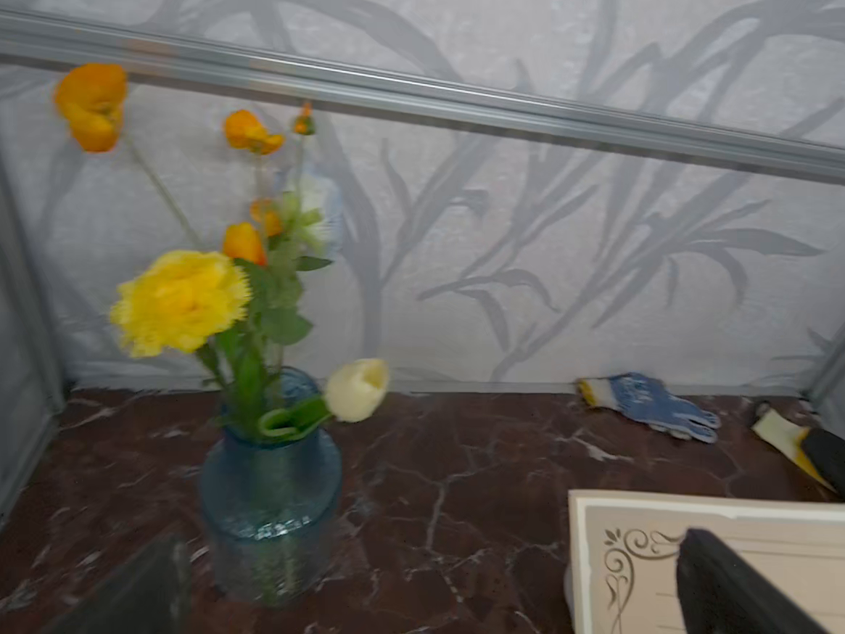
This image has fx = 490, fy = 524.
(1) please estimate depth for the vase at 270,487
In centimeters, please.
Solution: ~39.5 cm
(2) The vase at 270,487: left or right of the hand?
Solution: left
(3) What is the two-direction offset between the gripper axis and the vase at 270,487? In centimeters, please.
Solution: 13.1 cm left; 23.0 cm down
